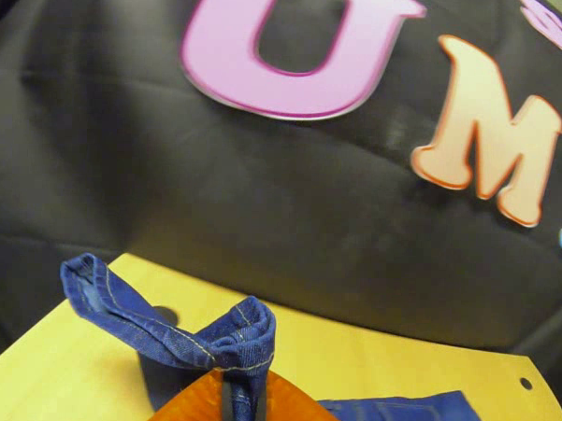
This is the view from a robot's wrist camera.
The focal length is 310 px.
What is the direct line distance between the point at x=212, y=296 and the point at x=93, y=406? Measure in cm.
I'd say 29.4 cm.
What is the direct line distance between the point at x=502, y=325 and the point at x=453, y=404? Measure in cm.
I'd say 30.0 cm.
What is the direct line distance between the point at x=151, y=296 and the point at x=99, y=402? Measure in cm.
I'd say 22.2 cm.
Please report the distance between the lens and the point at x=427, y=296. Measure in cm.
48.6 cm, roughly.
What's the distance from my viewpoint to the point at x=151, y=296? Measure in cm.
Roughly 41.4 cm from the viewpoint.
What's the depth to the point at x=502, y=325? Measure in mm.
It's 477 mm away.
